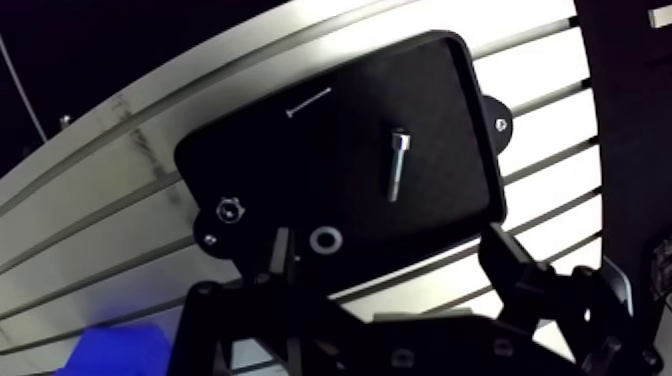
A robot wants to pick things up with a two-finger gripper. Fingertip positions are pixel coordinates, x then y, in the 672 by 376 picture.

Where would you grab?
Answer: [[373, 164], [415, 164]]

